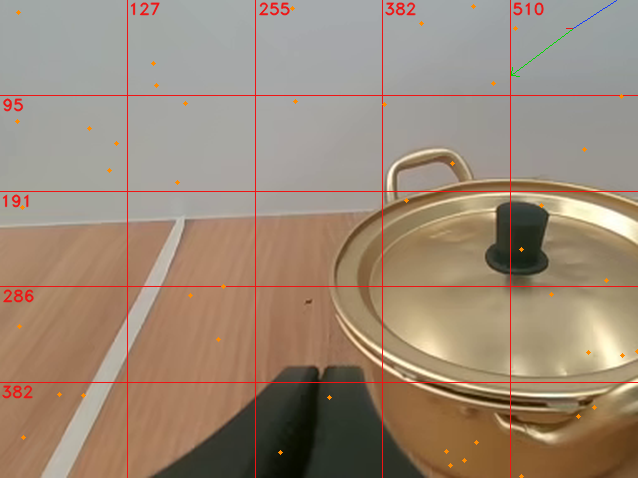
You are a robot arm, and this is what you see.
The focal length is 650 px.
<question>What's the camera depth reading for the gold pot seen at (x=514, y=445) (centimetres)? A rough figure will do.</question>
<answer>24</answer>
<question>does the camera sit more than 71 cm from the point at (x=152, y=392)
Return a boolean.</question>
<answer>false</answer>
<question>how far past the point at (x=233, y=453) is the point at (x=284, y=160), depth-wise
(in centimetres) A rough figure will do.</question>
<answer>40</answer>
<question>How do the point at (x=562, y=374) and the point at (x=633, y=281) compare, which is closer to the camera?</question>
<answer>point at (x=562, y=374)</answer>
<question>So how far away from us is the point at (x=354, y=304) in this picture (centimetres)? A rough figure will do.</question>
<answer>27</answer>
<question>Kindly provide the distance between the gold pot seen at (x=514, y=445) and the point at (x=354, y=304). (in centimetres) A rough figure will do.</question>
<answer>8</answer>
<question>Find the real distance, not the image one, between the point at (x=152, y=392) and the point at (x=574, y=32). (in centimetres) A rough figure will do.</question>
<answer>35</answer>
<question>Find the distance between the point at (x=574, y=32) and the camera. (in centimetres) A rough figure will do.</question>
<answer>42</answer>
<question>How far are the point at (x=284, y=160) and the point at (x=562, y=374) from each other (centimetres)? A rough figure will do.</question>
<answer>30</answer>
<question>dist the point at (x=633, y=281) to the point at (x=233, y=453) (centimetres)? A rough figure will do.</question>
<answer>23</answer>
